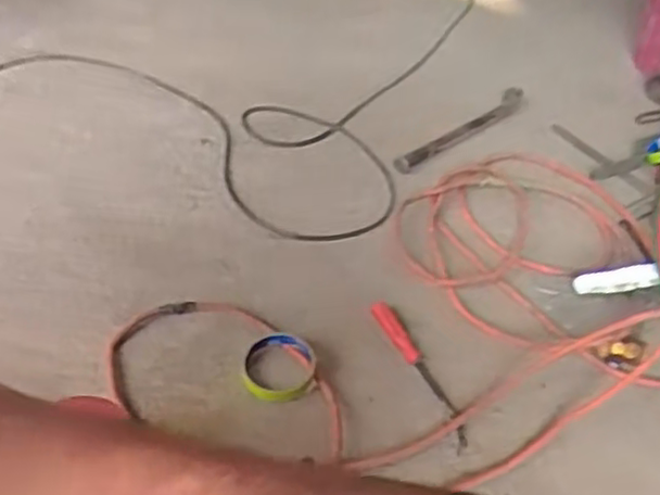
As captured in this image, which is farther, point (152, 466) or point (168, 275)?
point (168, 275)

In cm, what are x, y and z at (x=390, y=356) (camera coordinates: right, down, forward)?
(7.3, 13.2, 91.2)

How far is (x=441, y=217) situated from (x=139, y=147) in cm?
46.2

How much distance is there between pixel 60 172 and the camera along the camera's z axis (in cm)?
106.4

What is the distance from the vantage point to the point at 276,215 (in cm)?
108.1

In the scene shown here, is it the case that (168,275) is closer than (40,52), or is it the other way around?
(168,275)

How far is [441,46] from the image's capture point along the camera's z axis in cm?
164.7

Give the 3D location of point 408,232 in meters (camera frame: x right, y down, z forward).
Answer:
(0.113, -0.021, 1.077)

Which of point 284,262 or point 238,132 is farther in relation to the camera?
point 238,132

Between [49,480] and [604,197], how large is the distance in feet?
3.694

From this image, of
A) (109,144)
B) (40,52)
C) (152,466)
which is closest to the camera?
(152,466)

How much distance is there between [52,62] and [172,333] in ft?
1.927

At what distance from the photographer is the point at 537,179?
1223 mm

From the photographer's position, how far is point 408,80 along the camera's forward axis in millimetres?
1475

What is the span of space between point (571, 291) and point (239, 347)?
0.461m

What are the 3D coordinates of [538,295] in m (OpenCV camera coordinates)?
(0.284, 0.066, 1.023)

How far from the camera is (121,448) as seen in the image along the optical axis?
253 millimetres

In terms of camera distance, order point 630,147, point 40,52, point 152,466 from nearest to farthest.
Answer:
point 152,466 → point 40,52 → point 630,147

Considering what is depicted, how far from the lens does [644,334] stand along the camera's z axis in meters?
0.963

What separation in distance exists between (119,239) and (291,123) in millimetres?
360

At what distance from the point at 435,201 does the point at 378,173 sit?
0.104 metres

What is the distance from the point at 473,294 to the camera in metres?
1.019

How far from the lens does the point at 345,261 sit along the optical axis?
103.7 centimetres
